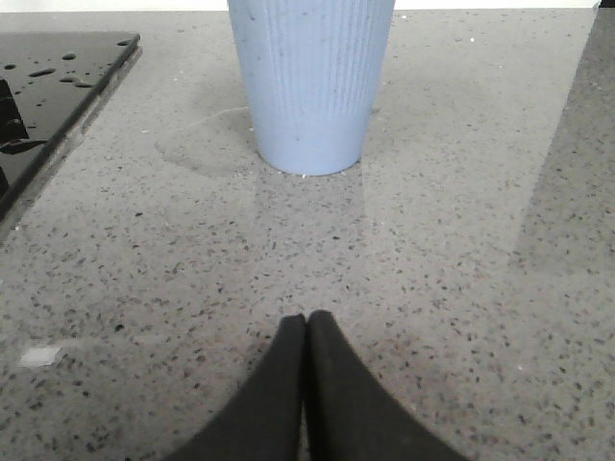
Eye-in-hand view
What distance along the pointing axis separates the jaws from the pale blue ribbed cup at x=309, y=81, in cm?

Approximately 11.1 centimeters

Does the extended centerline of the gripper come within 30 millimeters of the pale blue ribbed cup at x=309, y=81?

No

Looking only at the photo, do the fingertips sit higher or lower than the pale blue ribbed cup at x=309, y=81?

Lower

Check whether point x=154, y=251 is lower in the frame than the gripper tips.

No

